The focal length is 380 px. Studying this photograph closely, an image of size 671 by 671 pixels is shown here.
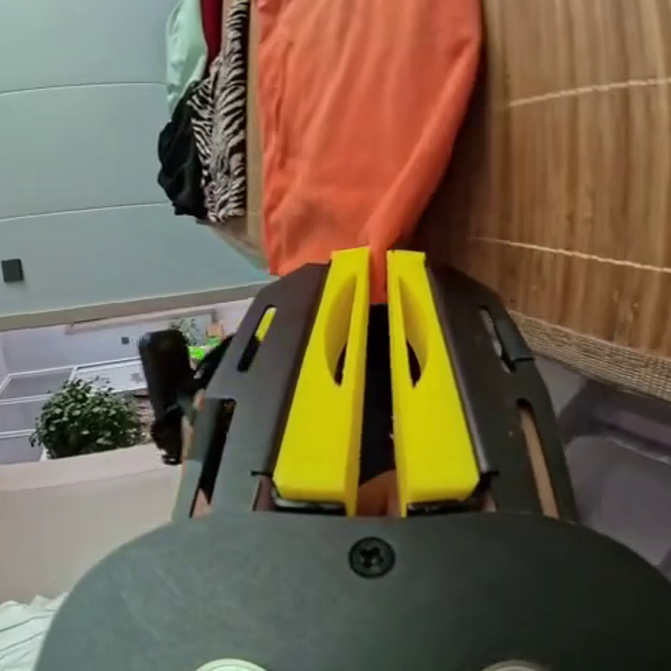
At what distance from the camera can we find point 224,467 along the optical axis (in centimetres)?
6.9

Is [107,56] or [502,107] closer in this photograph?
[502,107]

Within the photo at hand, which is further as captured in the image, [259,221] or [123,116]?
[123,116]

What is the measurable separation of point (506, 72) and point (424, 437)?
154 mm

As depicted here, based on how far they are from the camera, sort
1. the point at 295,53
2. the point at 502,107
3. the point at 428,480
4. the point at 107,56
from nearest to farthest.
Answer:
the point at 428,480 < the point at 502,107 < the point at 295,53 < the point at 107,56

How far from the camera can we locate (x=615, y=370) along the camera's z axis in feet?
0.38

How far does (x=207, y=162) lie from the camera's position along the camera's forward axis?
0.68m

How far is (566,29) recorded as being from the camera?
0.10 m

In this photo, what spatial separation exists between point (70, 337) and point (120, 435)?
2128 mm

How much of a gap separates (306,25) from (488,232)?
0.843ft

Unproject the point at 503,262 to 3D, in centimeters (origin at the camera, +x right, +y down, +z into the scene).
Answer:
(7.6, -3.1, 15.7)

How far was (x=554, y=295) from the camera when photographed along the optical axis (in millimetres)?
136

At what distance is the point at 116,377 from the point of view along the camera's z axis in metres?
3.72

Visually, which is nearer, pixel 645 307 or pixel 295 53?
pixel 645 307

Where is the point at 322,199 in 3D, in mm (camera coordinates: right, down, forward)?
(-11, -97, 261)

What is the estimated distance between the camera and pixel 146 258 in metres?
1.52

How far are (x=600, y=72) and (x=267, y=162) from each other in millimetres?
336

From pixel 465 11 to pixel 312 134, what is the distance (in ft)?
0.52

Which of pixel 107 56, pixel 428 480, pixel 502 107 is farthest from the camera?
pixel 107 56

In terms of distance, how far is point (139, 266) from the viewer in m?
1.52

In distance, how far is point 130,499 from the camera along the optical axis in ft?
5.32

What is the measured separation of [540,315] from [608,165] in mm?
67

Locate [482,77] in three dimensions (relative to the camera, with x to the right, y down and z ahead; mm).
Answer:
(67, -118, 139)
